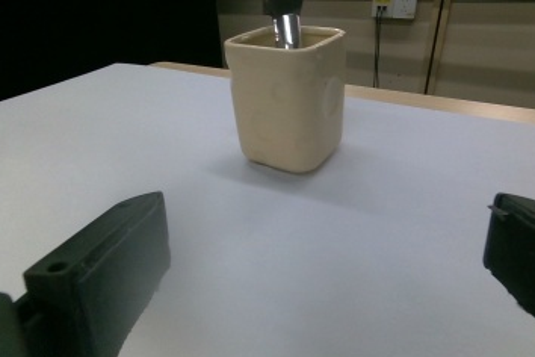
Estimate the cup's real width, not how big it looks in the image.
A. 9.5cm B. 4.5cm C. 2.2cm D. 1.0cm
A
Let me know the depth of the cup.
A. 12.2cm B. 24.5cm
B
